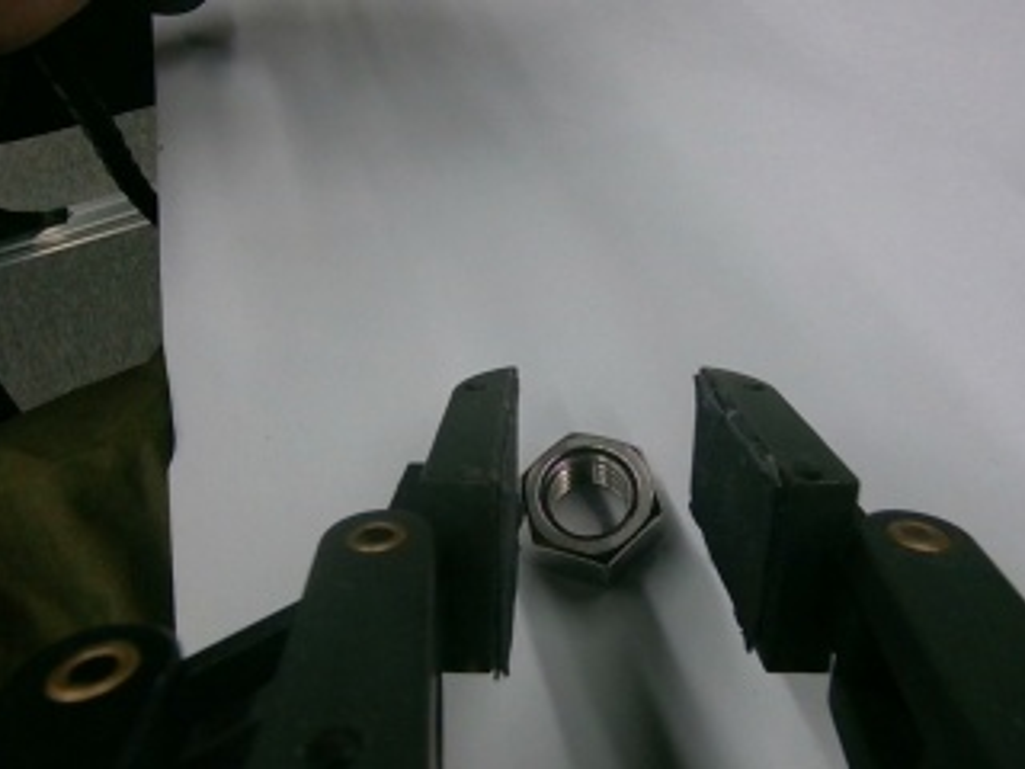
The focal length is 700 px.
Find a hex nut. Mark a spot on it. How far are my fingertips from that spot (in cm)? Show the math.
Where the fingertips would meet: pixel (605, 424), depth ~ 11.2 cm
Hex nut: pixel (590, 459), depth ~ 11.0 cm
Ahead = object depth - fingertip depth = 11.0 - 11.2 = -0.2 cm
Right of the fingertips ~ -0.2 cm
Down from the fingertips ~ 0.6 cm
Total distance = sqrt(ahead**2 + right**2 + down**2) = sqrt((-0.2)**2 + (-0.2)**2 + 0.6**2) = 0.7 cm
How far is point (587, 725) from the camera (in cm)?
10.3
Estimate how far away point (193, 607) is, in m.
0.12
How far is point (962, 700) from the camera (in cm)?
4.8
